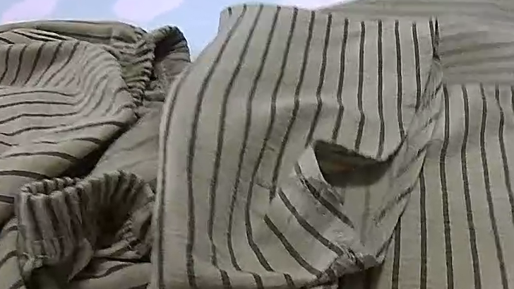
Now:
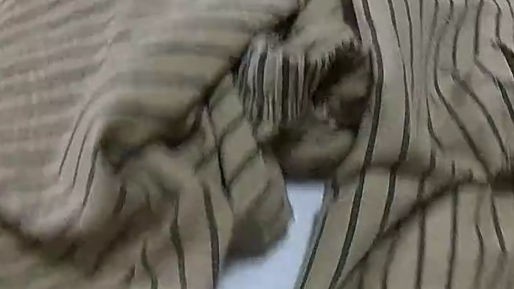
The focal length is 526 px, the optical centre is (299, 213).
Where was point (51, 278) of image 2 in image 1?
out of view
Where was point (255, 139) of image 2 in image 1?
[21, 273]
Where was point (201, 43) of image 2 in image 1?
out of view
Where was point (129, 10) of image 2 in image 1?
out of view
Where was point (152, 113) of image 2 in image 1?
out of view
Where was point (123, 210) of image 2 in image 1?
out of view
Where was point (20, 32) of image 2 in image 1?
out of view
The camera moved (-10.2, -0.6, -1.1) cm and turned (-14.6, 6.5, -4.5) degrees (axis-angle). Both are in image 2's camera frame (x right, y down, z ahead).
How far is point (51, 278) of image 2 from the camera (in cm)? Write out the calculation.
Same point in image 1: out of view, so can't triangulate
Estimated depth ~ 14.6 cm
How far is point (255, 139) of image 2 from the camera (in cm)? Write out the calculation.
Same point in image 1: (21, 273)
Lens distortion: too large to triangulate
Estimated depth ~ 16.8 cm
